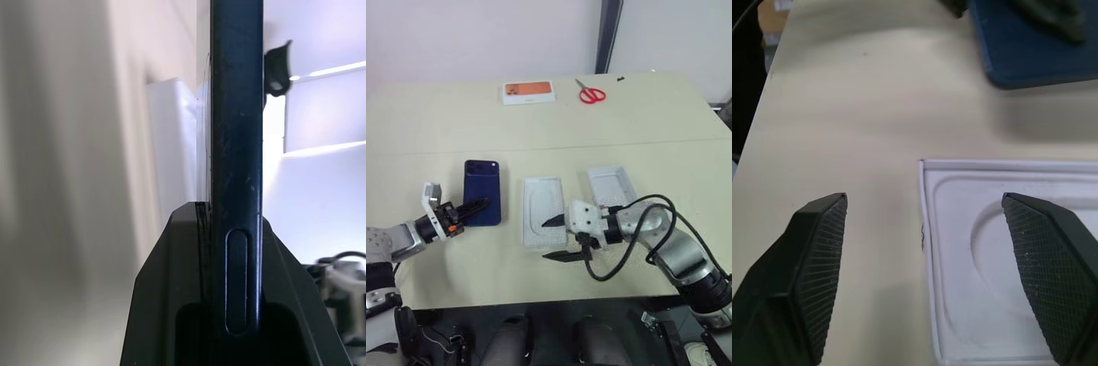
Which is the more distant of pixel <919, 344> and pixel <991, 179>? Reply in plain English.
Pixel <991, 179> is further.
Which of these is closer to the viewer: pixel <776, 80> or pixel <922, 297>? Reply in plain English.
Pixel <922, 297>, I think.
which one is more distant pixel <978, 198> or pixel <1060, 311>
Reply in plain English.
Pixel <978, 198> is the more distant one.
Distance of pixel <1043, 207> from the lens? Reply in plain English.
It's roughly 8.2 centimeters from the lens.
